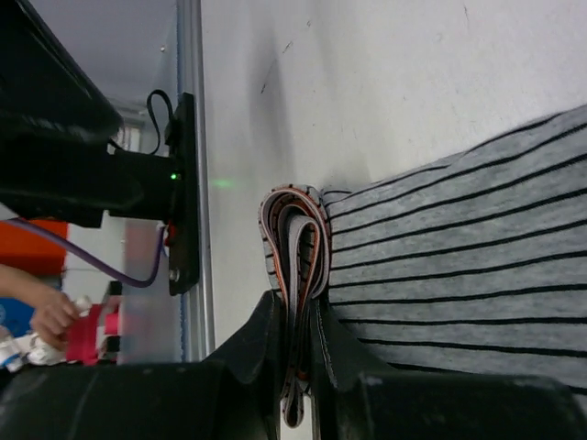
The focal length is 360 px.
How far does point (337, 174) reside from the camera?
15.1 centimetres

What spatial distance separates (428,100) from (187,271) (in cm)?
24.2

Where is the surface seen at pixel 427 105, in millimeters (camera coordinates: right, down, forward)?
(40, -38, 113)

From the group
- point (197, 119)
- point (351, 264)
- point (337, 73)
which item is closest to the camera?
point (351, 264)

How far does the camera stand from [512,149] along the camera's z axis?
0.08 meters

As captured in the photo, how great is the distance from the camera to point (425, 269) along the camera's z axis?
100mm

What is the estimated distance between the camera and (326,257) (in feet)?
0.42

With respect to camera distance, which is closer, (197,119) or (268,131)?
(268,131)

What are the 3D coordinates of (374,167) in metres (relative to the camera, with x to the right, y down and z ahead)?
(0.027, -0.022, 0.133)

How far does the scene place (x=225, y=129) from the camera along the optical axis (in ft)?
0.90

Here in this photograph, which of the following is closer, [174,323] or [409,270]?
[409,270]

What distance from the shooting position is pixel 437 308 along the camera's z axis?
0.10 meters

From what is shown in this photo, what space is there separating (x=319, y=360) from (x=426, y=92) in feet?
0.29

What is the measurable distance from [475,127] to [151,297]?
1.566 feet

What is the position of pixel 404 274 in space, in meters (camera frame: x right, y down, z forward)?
(0.031, 0.014, 0.106)

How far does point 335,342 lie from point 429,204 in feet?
0.15

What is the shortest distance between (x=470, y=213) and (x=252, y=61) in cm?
19.3

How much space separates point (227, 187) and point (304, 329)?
0.549 ft

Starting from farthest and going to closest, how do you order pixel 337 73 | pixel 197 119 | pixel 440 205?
pixel 197 119
pixel 337 73
pixel 440 205

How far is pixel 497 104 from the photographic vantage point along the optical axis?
0.308 ft

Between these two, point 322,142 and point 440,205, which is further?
point 322,142

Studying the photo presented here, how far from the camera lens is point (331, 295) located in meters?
0.12

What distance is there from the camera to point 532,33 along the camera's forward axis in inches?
3.44
